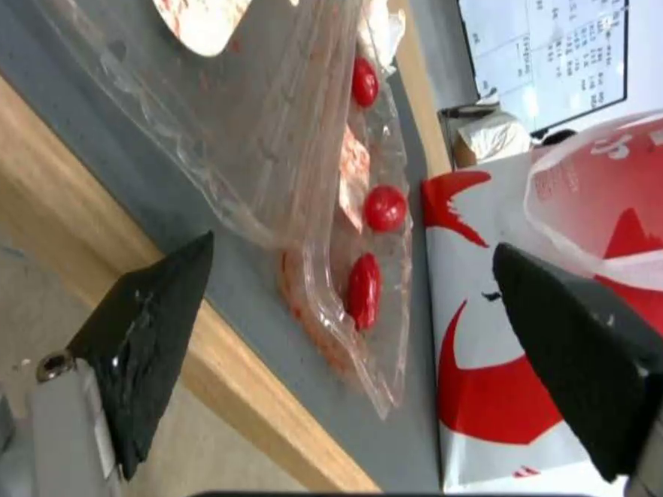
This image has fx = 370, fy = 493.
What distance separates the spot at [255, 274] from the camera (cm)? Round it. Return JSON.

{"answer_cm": 15}

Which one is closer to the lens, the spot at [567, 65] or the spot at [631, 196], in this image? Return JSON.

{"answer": "spot at [631, 196]"}

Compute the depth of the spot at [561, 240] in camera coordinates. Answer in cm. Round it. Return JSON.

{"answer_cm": 30}

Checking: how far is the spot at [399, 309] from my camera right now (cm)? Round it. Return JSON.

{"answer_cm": 21}

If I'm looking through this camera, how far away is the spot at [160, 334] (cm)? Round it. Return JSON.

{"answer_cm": 9}

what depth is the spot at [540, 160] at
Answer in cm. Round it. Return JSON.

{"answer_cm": 38}

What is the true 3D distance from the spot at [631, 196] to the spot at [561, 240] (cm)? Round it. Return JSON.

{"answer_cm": 6}

